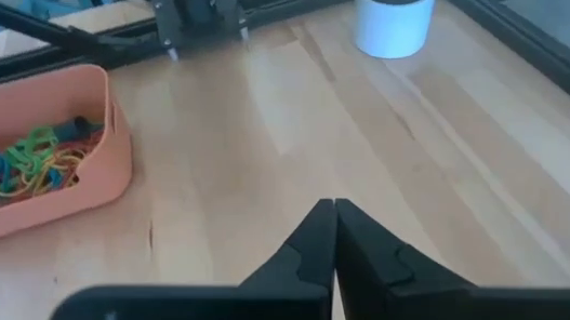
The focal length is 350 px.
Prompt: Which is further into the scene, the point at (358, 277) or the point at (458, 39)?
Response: the point at (458, 39)

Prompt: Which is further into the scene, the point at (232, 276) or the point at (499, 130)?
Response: the point at (499, 130)

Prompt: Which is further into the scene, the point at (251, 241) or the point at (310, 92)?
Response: the point at (310, 92)

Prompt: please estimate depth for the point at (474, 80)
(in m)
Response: 0.419 m

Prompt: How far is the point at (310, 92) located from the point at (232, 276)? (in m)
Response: 0.240 m

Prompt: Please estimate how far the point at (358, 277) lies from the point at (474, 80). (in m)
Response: 0.423 m

